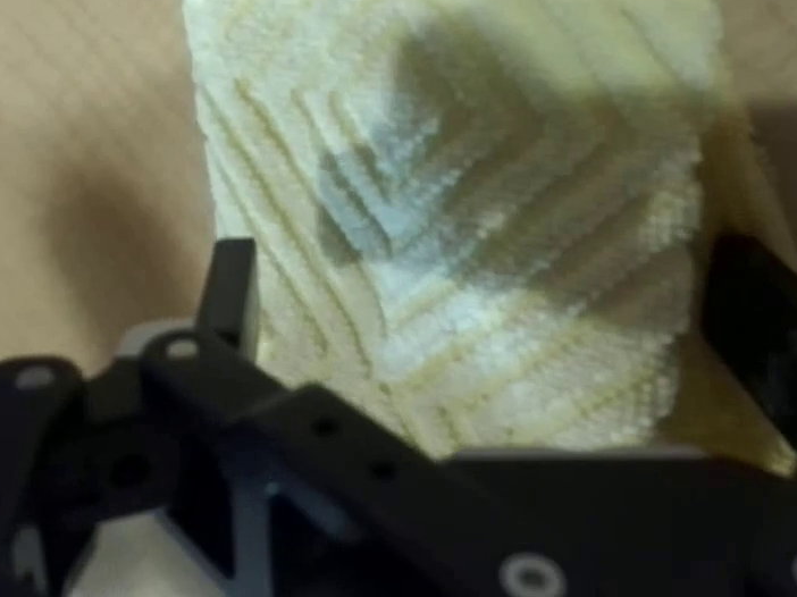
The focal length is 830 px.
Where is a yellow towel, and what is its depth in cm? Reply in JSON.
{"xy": [466, 107], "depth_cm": 14.1}
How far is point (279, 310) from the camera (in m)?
0.17
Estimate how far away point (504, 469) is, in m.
0.09
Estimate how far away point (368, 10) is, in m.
0.14
